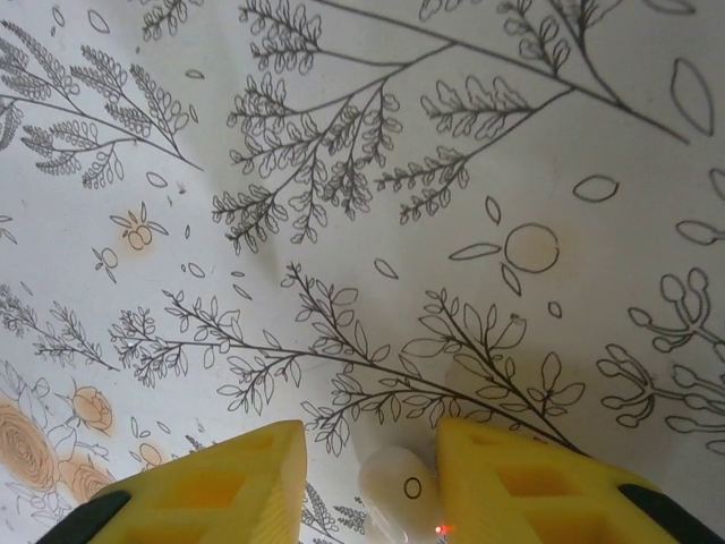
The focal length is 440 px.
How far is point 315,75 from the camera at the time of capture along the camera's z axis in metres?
0.084

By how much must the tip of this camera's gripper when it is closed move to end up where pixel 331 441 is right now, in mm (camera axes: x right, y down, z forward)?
(-10, 6, 14)

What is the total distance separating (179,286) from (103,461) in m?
0.084

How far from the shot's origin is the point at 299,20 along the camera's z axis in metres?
0.082

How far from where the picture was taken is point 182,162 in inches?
4.02

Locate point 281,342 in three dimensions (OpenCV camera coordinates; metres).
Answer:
(-0.020, 0.017, 0.105)

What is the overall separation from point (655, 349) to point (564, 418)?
2.1 cm

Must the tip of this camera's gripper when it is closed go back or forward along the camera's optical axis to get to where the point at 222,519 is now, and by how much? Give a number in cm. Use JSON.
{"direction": "back", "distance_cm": 3.6}

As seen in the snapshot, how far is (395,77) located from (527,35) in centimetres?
2.2

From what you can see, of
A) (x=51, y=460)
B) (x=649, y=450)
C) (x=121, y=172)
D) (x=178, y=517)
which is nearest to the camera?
(x=178, y=517)

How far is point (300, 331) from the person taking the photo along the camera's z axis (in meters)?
0.102

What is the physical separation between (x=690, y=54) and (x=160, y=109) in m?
0.101

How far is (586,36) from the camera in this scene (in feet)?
0.216

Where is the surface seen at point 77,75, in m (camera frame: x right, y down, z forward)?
(-0.071, -0.048, 0.107)

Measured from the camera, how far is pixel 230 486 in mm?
71

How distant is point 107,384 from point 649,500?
0.470 feet

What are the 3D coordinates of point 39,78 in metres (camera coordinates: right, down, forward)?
(-0.084, -0.050, 0.113)

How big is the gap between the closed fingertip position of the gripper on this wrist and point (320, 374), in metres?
0.019

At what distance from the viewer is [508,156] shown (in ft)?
0.245

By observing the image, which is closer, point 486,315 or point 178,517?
point 178,517

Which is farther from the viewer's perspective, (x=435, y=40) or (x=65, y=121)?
(x=65, y=121)

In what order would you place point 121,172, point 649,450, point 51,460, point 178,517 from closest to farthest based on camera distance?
point 178,517 < point 649,450 < point 121,172 < point 51,460

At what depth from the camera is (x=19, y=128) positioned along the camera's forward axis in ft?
0.396

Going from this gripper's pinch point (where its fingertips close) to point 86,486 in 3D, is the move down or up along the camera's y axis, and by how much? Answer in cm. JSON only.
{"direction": "down", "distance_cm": 4.3}

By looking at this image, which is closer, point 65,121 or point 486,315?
point 486,315

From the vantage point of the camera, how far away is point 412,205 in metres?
0.083

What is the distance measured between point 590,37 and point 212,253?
0.087 m
